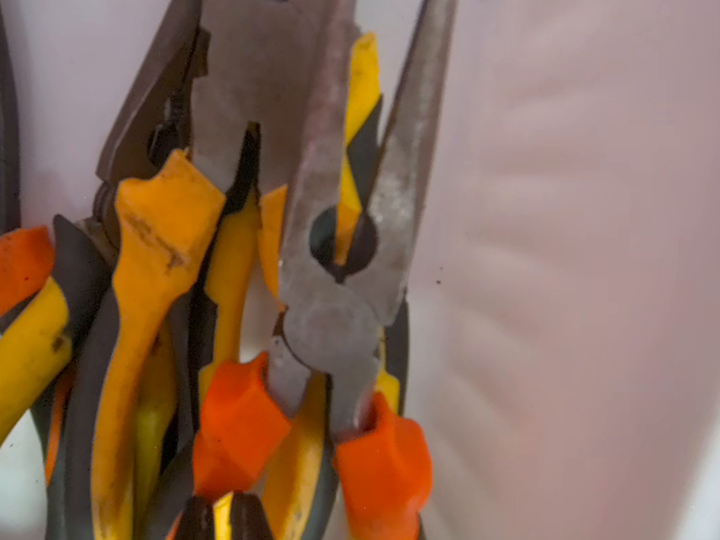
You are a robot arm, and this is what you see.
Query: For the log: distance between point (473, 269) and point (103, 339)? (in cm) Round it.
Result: 9cm
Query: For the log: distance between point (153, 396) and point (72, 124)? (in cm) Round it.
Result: 6cm
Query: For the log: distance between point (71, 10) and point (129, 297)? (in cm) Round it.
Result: 7cm
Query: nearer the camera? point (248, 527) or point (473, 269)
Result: point (248, 527)
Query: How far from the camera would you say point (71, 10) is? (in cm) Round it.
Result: 9cm
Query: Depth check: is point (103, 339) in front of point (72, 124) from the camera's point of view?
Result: yep
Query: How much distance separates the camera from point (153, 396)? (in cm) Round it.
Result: 9cm
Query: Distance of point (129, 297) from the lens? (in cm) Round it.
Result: 8cm
